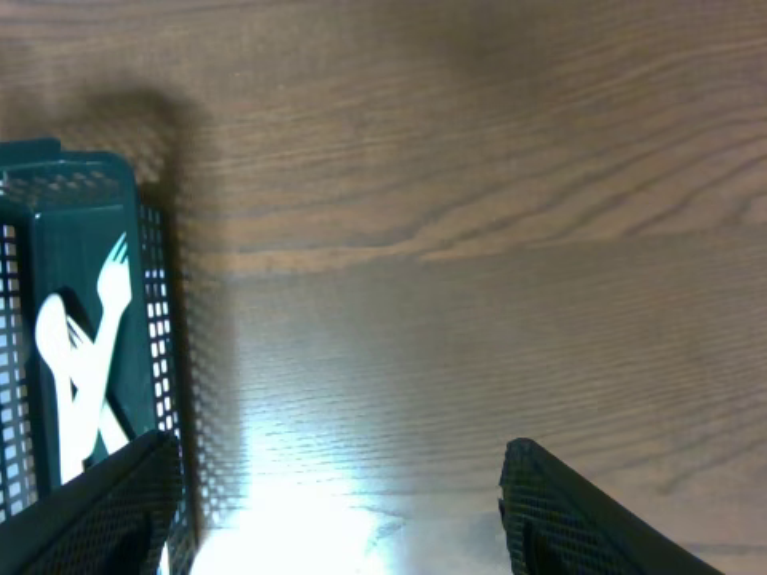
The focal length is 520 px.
1. Is the black container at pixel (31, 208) positioned less than 0.22 m from the arm's fingertips? True or false?
False
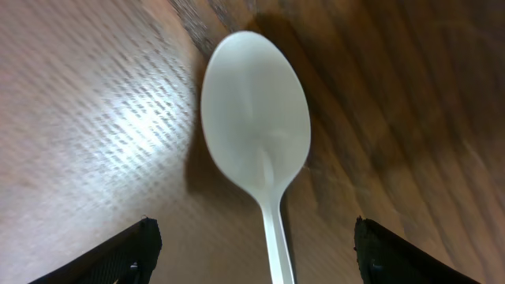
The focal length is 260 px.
2. Is the thin white handle positioned less than 0.04 m from the arm's fingertips? True or false?
False
